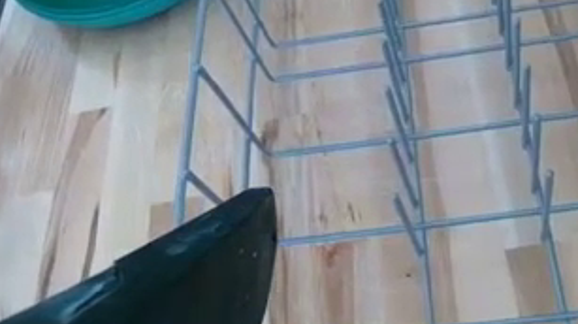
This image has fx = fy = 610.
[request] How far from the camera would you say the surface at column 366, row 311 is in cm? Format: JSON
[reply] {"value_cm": 42.0}
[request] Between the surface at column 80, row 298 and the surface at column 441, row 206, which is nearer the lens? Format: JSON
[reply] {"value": "surface at column 80, row 298"}
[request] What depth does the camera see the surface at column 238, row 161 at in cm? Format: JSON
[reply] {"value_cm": 50.3}
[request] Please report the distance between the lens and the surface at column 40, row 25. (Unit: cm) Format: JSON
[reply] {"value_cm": 64.3}
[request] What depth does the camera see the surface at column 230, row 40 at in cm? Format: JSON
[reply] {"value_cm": 56.2}
